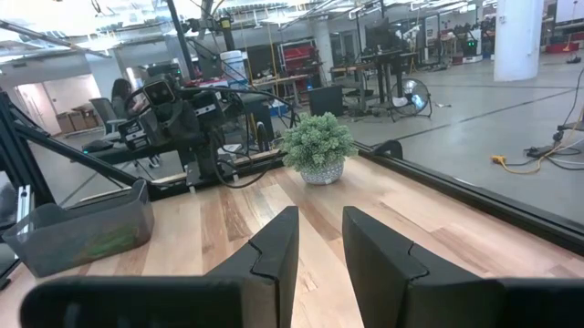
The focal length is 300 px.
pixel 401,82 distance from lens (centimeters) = 444
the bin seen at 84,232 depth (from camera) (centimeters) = 47
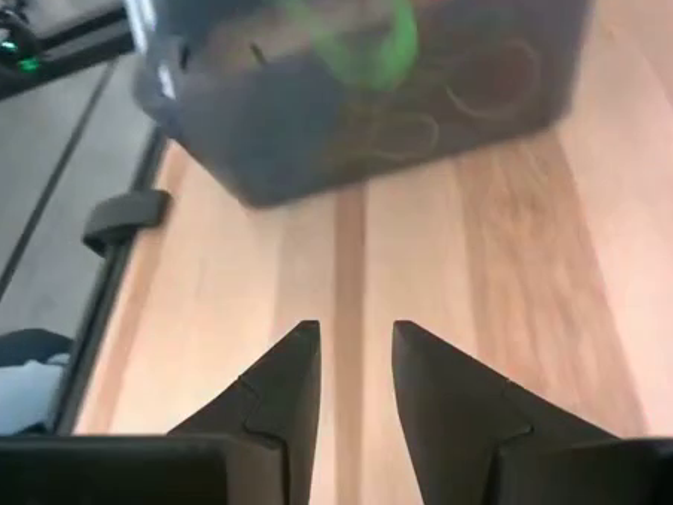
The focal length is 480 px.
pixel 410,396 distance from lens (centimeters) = 9
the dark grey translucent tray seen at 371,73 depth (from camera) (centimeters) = 20
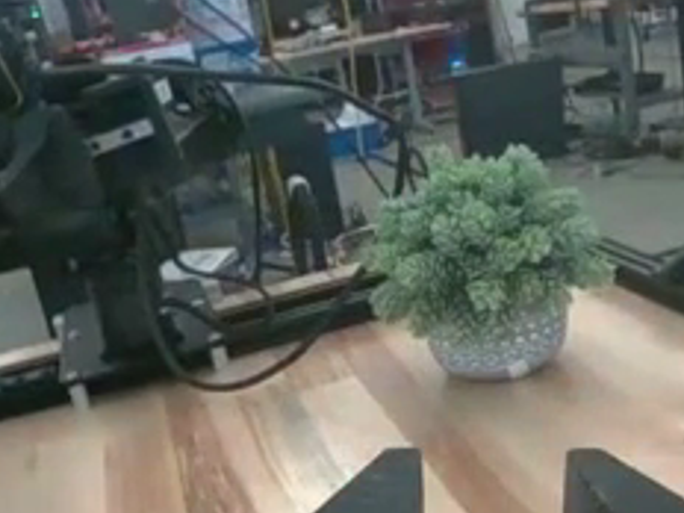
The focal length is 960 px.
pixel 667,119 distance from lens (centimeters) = 451
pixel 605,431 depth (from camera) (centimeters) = 52
